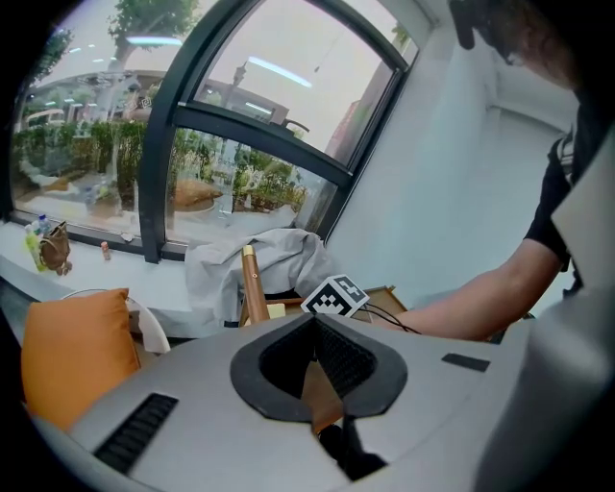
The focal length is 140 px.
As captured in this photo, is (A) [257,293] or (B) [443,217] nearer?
(A) [257,293]

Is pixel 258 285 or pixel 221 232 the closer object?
pixel 258 285

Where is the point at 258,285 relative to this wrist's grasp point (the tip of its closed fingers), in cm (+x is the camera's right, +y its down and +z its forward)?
(-8.8, 1.2, 10.6)

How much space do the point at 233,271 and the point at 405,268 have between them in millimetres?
752

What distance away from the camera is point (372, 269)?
73.3 centimetres

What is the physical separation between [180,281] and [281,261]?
0.485m

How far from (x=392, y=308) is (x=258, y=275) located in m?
0.597

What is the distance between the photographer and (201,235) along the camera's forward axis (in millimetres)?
738

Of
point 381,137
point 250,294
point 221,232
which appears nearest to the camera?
point 250,294

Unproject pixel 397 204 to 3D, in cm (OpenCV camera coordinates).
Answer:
(41.3, -18.7, 60.7)

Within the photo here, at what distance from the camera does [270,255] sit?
2.102 feet

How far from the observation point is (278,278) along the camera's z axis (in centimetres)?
59.5

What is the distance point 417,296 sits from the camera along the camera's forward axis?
553 millimetres

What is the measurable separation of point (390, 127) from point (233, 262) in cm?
103.0

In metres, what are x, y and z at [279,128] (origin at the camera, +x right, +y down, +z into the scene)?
(-0.125, -0.486, 0.508)

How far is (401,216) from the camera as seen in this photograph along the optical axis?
60.8cm

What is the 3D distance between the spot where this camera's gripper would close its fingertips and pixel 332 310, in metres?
0.096

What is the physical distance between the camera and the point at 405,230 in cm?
59.9

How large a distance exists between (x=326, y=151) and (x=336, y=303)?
2.322ft

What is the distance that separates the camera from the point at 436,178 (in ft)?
1.540

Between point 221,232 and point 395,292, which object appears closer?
point 395,292

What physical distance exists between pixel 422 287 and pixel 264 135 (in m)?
0.930

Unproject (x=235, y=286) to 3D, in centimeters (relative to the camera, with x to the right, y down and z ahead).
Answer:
(-30.5, 17.9, 55.6)

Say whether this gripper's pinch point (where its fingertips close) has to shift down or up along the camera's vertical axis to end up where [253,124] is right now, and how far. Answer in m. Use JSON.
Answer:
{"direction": "up", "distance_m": 0.509}

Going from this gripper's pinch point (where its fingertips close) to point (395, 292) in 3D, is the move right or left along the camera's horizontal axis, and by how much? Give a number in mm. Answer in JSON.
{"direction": "right", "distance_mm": 415}

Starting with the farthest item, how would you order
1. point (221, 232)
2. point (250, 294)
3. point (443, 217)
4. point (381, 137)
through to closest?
point (221, 232), point (381, 137), point (443, 217), point (250, 294)

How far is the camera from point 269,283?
1.927 ft
